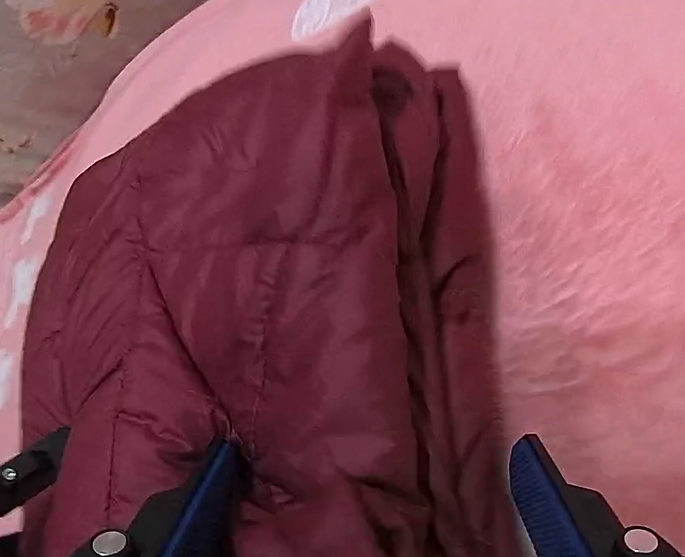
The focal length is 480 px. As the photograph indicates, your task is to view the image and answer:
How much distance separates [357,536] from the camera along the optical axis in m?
0.094

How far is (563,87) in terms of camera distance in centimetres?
17.0

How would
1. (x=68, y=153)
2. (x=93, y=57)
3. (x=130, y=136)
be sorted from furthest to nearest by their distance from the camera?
(x=68, y=153) > (x=93, y=57) > (x=130, y=136)

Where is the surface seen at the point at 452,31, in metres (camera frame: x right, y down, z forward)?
(0.057, -0.137, 0.233)

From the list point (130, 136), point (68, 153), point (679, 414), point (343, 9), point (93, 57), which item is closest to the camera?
point (679, 414)

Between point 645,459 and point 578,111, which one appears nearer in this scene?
point 645,459

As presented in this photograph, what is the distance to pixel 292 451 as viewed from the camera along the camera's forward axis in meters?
0.115

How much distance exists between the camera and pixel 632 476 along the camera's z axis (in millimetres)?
96

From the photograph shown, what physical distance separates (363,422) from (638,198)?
109 millimetres

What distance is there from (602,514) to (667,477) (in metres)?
0.036

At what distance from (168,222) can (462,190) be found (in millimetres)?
108

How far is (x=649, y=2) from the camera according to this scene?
0.538ft

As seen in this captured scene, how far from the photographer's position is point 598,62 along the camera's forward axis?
0.165 m

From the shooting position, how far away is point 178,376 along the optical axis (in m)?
0.137

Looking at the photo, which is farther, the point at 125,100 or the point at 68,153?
the point at 68,153

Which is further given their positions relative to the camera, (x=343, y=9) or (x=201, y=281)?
(x=343, y=9)

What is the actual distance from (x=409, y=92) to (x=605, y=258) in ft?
0.307

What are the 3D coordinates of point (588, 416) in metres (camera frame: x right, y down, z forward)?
(0.065, 0.036, 0.111)

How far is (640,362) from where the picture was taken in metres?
0.109

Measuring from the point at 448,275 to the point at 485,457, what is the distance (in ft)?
0.185

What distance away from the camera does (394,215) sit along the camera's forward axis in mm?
140

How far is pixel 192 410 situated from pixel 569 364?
0.108 metres

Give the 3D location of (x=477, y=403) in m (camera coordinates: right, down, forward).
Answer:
(0.037, 0.034, 0.126)
